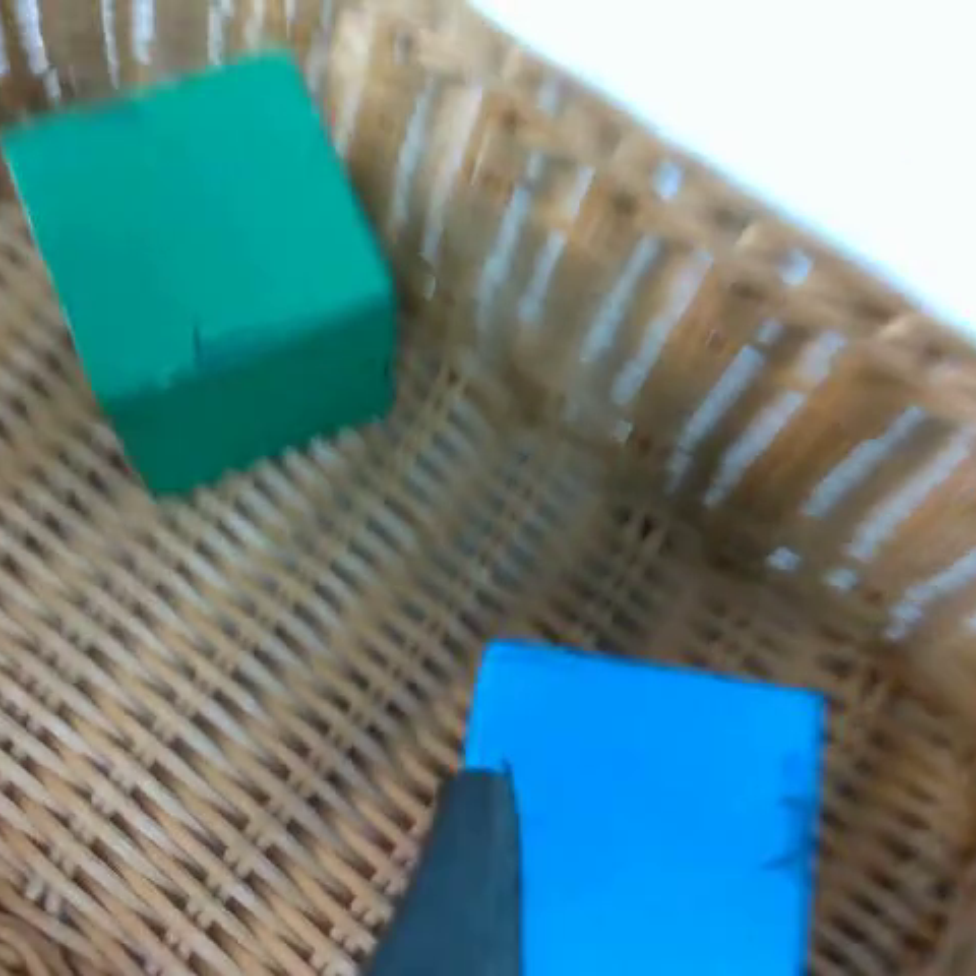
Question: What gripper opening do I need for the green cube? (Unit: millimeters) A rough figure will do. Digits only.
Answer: 48

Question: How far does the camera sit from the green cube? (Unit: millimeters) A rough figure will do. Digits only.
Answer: 196

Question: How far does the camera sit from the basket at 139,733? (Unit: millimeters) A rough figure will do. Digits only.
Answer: 228

